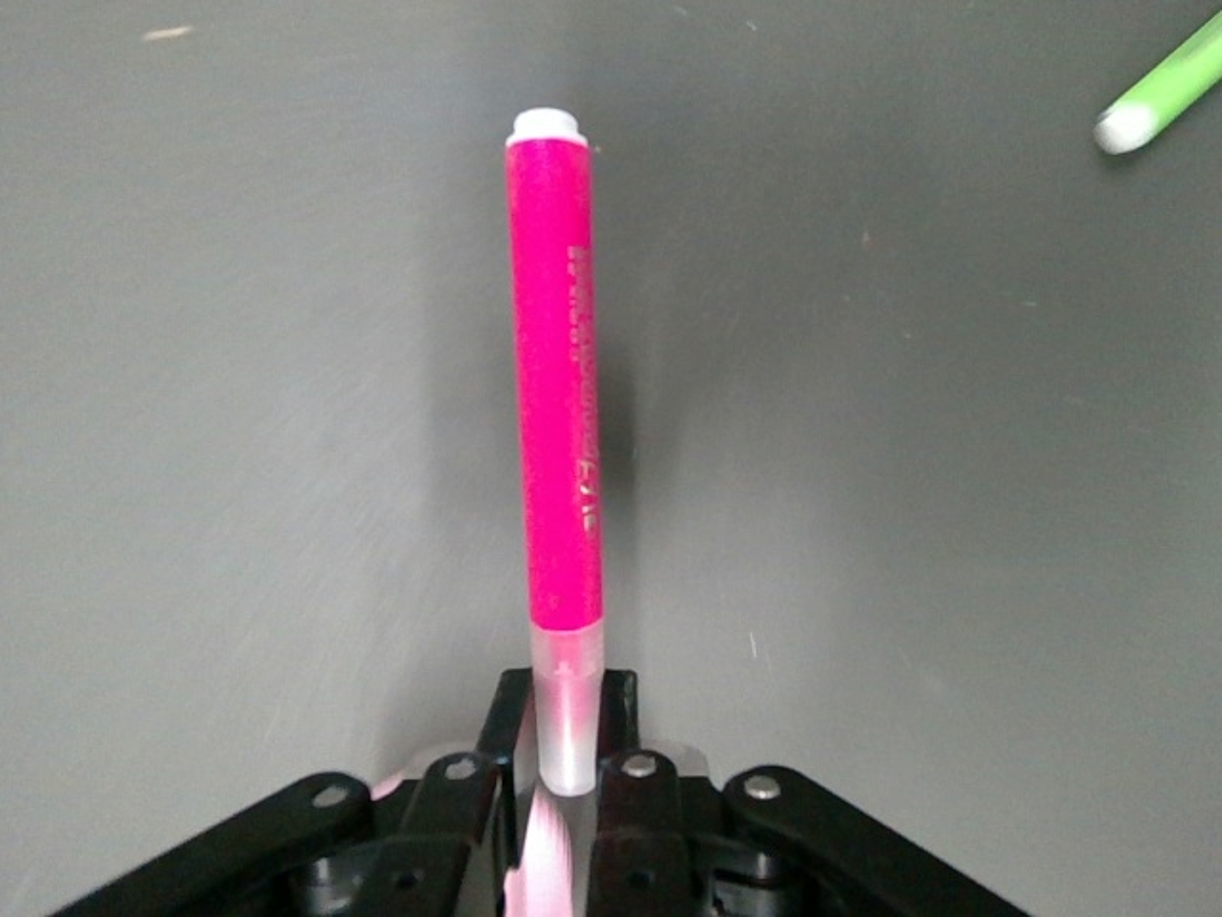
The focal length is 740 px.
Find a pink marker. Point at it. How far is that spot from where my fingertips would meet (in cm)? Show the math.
Where the fingertips would meet: pixel (570, 746), depth ≈ 16.4 cm
Pink marker: pixel (545, 151), depth ≈ 12.9 cm
Ahead = object depth - fingertip depth = 12.9 - 16.4 = -3.5 cm
Right of the fingertips ≈ -0.2 cm
Down from the fingertips ≈ -11.7 cm
Total distance = √(ahead² + right² + down²) = √((-3.5)² + (-0.2)² + (-11.7)²) = 12.2 cm
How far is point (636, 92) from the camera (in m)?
0.218
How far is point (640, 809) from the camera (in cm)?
10.6
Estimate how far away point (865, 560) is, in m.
0.260
